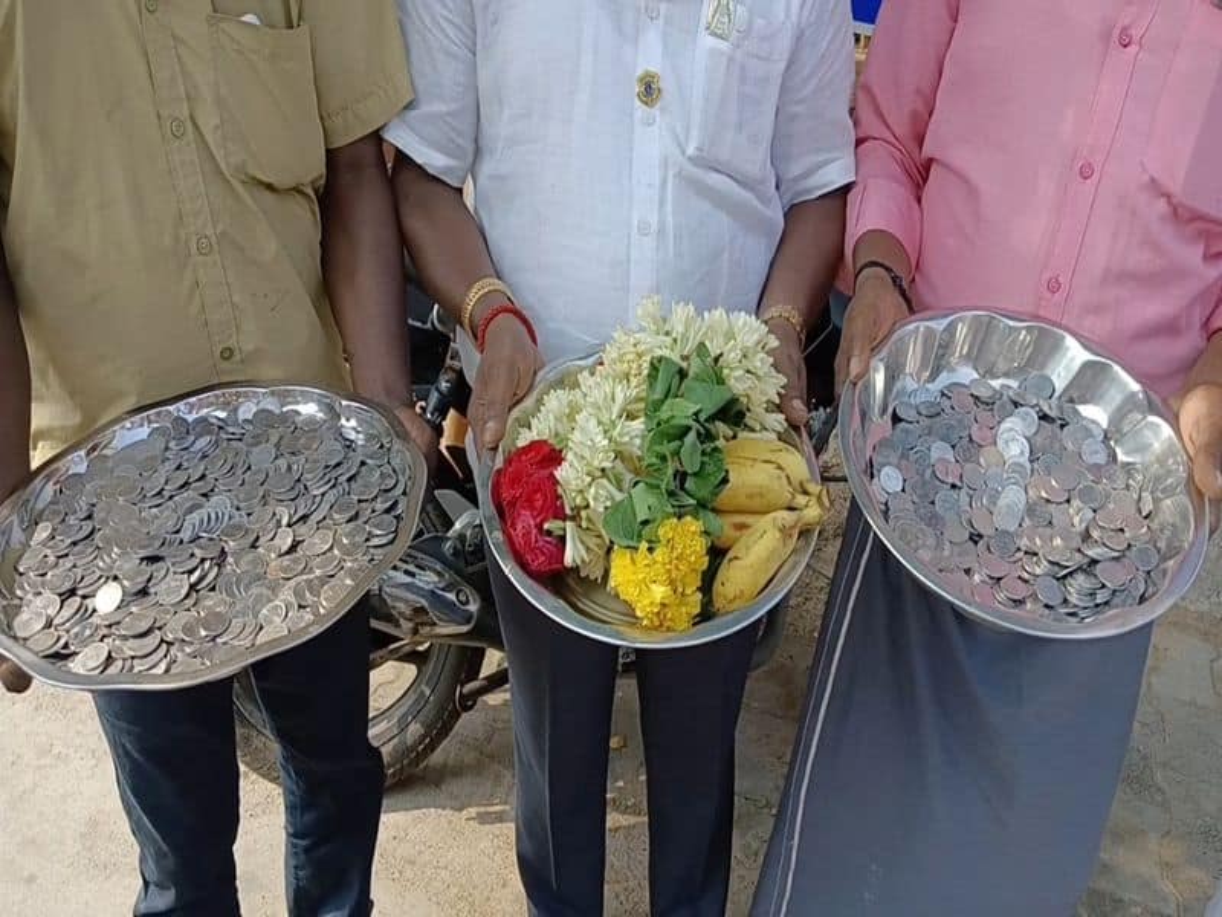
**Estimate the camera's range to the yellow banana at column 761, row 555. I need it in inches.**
It's about 56 inches away.

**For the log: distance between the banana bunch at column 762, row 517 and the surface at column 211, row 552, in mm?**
Just about 470 millimeters.

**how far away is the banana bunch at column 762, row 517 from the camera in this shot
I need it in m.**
Roughly 1.45 meters.

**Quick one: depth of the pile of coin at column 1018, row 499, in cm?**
That's 153 centimeters.

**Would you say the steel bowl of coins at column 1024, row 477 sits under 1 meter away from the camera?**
Nope

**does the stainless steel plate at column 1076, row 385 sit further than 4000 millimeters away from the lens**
Nope

